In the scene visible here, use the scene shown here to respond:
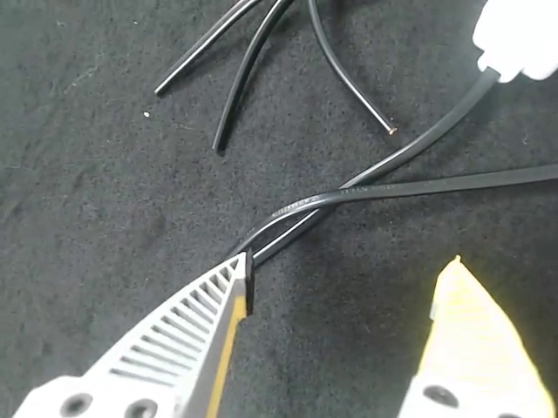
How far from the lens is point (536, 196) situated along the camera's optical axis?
0.410 ft

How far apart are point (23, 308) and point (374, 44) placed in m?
0.175

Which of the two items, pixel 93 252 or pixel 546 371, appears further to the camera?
pixel 93 252

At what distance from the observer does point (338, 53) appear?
5.75 inches

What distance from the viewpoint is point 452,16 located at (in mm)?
138

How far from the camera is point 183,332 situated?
9.2 centimetres

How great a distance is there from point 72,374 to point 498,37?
0.193 m

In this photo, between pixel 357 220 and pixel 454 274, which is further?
pixel 357 220

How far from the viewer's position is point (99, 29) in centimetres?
17.4

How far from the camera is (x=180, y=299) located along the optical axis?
0.102 metres

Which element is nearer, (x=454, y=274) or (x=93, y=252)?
(x=454, y=274)

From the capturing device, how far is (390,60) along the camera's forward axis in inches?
5.56

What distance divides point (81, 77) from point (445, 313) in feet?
0.550

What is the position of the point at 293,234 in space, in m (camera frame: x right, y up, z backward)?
(0.008, -0.011, -0.142)

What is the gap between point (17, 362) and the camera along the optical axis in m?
0.165

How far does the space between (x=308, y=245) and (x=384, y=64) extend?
0.070 meters

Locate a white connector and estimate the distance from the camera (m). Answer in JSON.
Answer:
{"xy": [523, 36], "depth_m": 0.118}

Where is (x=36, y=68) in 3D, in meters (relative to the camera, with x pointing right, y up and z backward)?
(-0.106, 0.062, -0.180)
